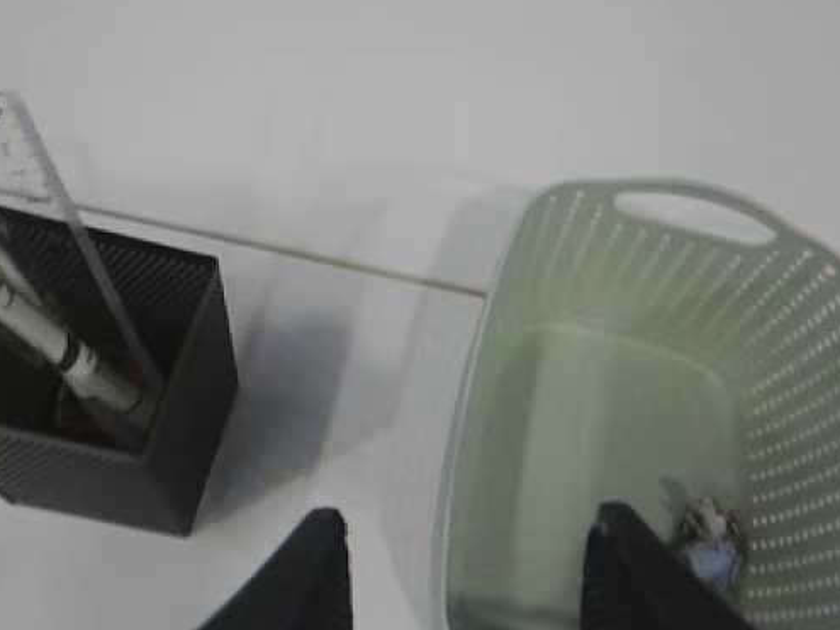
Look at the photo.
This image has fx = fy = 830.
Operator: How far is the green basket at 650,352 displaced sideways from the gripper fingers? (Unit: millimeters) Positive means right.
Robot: 96
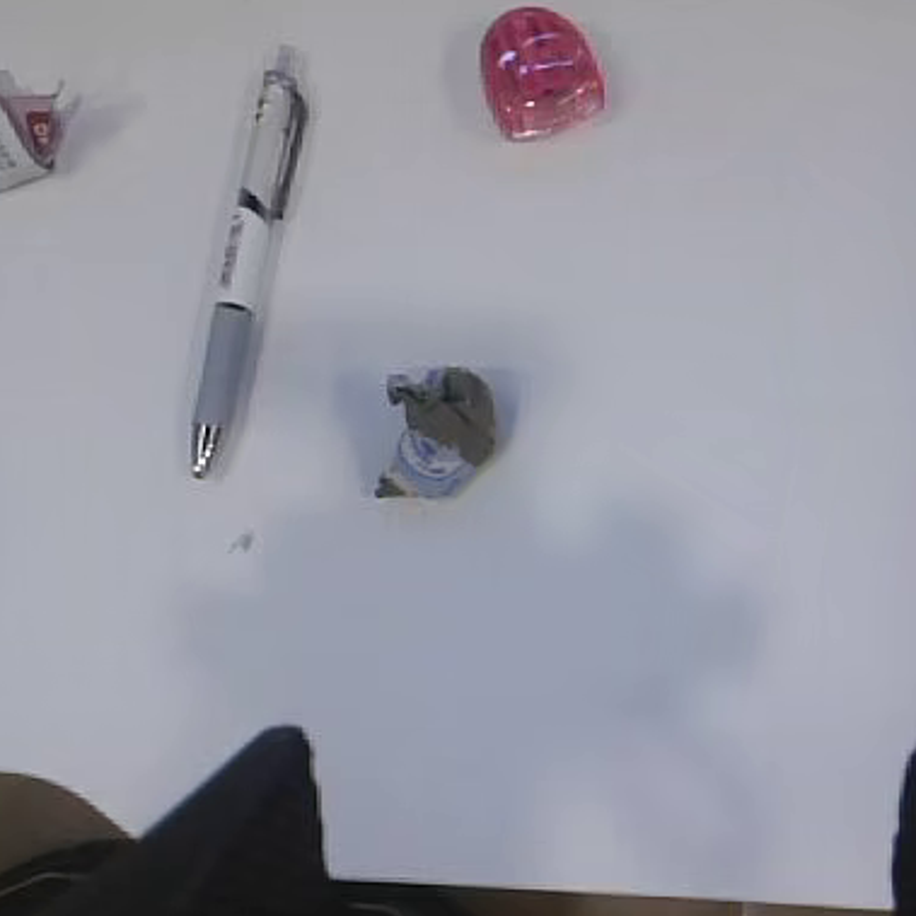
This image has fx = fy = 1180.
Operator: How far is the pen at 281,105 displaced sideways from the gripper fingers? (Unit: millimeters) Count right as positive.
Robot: -100
